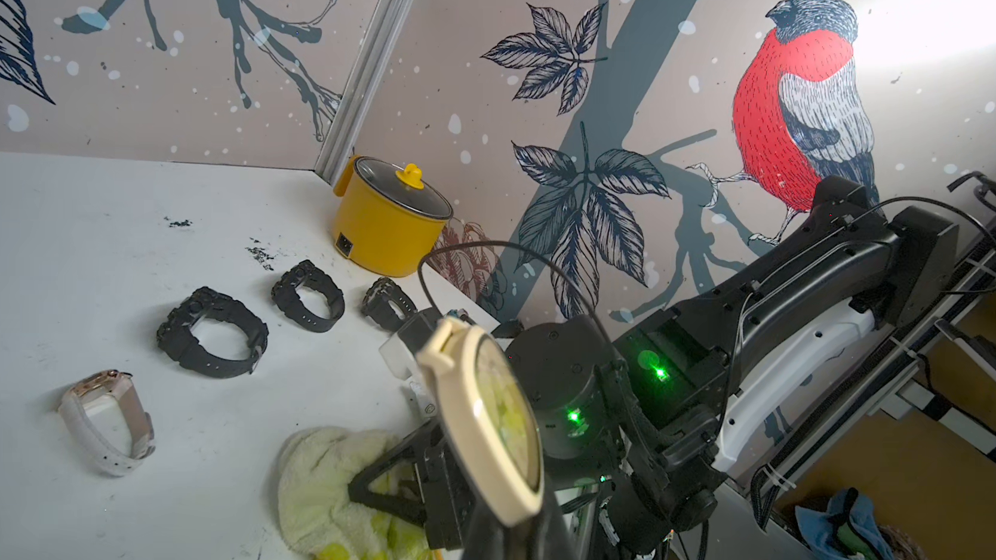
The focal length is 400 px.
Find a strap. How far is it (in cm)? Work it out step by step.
Location: (307, 277)
Edges: (284, 274), (336, 322)
Apparent size = √((336 - 284)² + (322 - 274)²) = 71 px
Real size ≈ 8.2 cm
Depth = focal length · real size / apparent size = 400 · 8.2 / 71 = 46.2 cm
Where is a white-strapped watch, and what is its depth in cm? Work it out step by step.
Location: (112, 384)
Edges: (87, 377), (131, 472)
Apparent size = √((131 - 87)² + (472 - 377)²) = 105 px
Real size ≈ 6.9 cm
Depth = focal length · real size / apparent size = 400 · 6.9 / 105 = 26.3 cm
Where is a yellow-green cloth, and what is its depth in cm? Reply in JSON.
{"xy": [359, 543], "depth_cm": 28.2}
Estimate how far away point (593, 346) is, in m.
0.239
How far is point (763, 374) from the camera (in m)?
0.423
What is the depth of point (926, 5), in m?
0.531
